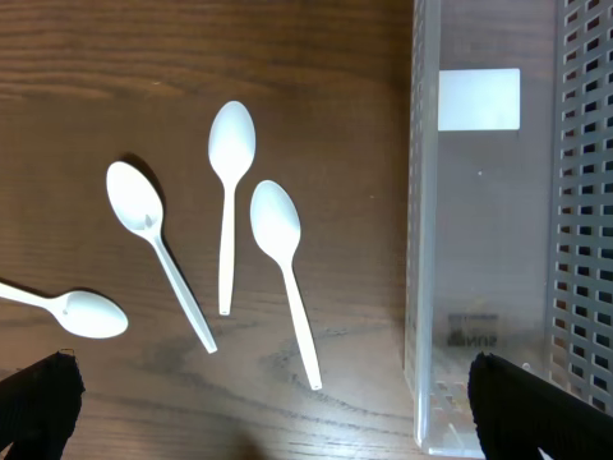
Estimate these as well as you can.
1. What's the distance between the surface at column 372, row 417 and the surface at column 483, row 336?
10.6 cm.
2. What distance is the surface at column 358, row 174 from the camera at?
32.5 cm.
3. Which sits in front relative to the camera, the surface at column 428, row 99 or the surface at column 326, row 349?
The surface at column 428, row 99.
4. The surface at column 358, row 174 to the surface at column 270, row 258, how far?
9.5 cm.
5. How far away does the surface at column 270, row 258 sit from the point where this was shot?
32.7 cm.
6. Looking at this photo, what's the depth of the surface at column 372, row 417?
33.1 cm.
